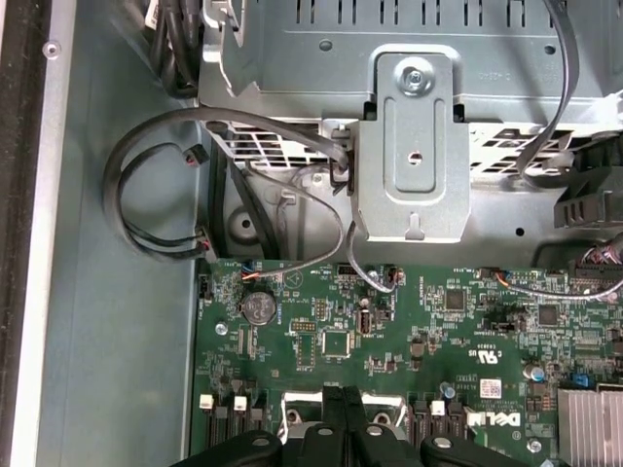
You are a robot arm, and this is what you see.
Less than 30 cm between the lens and the folded metal bracket near (414, 146)? -> Yes.
What's the spatial distance between the round coin battery near (256, 307) and point (516, 343) (cm)? -> 16.3 cm.
For my depth test, please say which of point (90, 265) and point (258, 401) is the farther object. -> Point (258, 401).
From the viewpoint of this shot, is point (316, 447) under 5 cm away? -> No.
